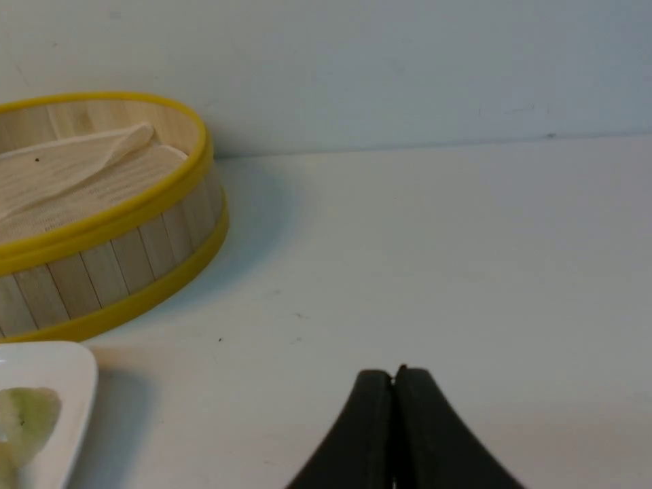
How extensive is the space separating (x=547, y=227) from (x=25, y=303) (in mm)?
328

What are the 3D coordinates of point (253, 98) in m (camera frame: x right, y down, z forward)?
(-0.063, -0.129, 0.554)

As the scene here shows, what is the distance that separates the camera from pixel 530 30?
1.624 feet

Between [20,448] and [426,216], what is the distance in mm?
288

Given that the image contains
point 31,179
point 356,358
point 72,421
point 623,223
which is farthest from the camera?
point 31,179

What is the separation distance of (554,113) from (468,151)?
8.4 centimetres

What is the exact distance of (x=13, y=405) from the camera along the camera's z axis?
0.301m

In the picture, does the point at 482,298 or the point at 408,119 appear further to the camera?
the point at 408,119

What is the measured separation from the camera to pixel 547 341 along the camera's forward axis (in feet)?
1.070

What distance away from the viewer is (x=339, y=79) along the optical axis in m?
0.535

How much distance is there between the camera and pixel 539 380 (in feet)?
0.998

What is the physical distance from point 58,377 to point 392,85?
35.1cm

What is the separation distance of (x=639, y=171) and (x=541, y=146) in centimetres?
8.5

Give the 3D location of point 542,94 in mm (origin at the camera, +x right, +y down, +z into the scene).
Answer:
(187, -130, 524)

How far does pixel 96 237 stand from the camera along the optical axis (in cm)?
35.3

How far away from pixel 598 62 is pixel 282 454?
413mm

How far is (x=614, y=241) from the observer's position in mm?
397

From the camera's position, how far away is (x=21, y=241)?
0.339 metres

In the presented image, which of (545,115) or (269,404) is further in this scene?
(545,115)

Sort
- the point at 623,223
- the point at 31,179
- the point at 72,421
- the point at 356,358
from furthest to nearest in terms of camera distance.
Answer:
1. the point at 31,179
2. the point at 623,223
3. the point at 356,358
4. the point at 72,421

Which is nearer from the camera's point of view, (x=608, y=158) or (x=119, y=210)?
(x=119, y=210)

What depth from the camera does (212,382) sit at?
331mm

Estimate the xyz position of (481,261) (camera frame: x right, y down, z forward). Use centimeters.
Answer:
(10.1, 1.1, 39.6)
